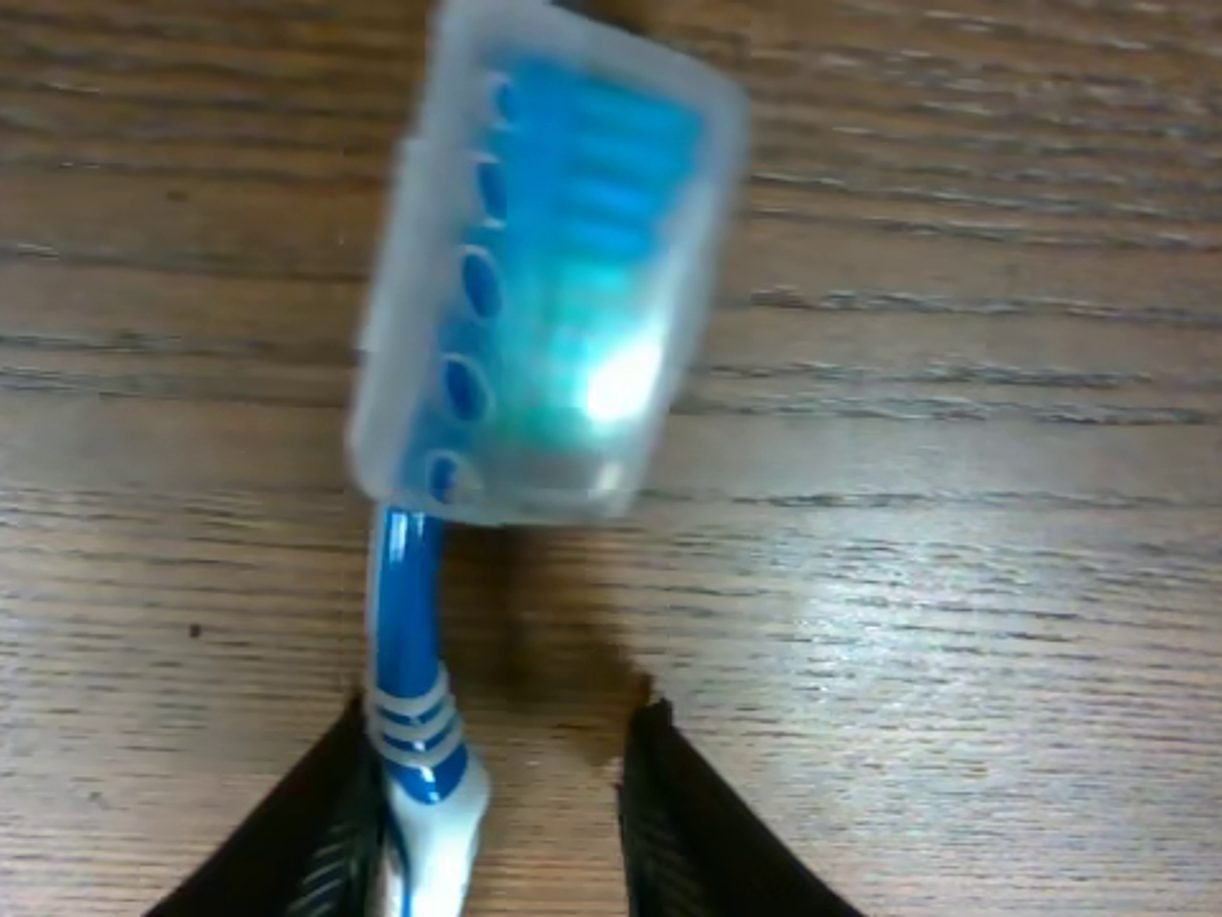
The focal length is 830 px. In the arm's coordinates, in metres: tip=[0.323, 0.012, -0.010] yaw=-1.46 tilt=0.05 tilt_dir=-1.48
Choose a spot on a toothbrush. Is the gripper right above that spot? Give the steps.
Toothbrush: pixel (411, 668)
Going straight down, the gripper lands at: (498, 737)
Gap right in the picture ≈ -0.009 m
Gap up in the picture ≈ 0.016 m
Picture right, in the arm's axes = (cos(yaw), sin(yaw)) = (cos(-1.46), sin(-1.46)) = (0.111, -0.994)
Picture up, in the arm's axes = (-sin(yaw), cos(yaw)) = (0.994, 0.111)
Move = gap right · picture right + gap up · picture up = -0.009 · (0.111, -0.994) + 0.016 · (0.994, 0.111) = (0.015, 0.011) m
New position = tip + move = (0.323, 0.012) + (0.015, 0.011) = (0.338, 0.023) m
Distance to move = √(0.015² + 0.011²) = 0.019 m
Lined up (within 0.02 m)? 0.019 < 0.02, so yes
